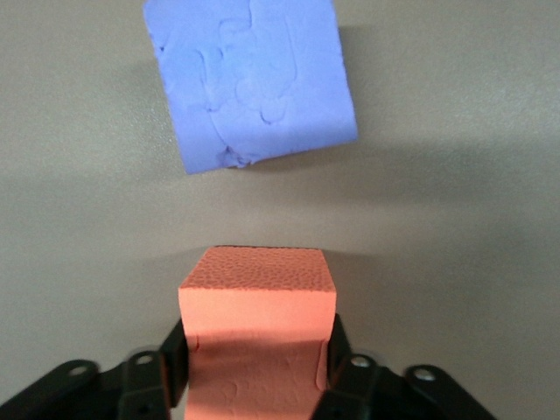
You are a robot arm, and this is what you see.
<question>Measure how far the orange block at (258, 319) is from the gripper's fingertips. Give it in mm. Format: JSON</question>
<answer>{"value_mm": 40}</answer>
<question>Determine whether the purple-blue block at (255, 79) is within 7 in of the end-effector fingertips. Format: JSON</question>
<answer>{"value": true}</answer>
